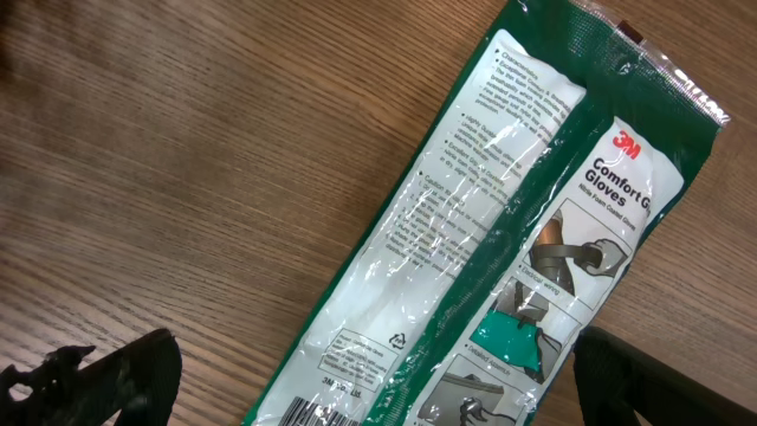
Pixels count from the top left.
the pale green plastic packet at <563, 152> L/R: right
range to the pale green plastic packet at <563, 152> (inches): 7.4
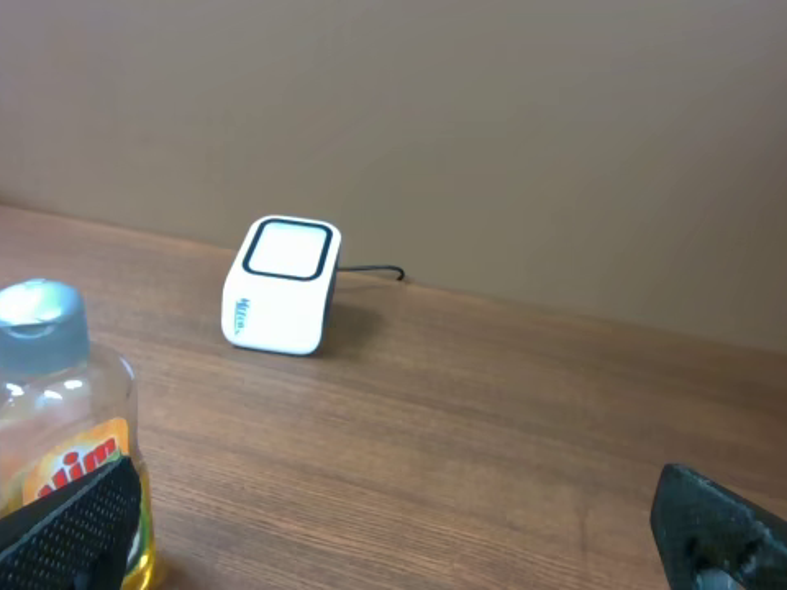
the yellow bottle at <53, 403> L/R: left
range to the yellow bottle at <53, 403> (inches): 7.7
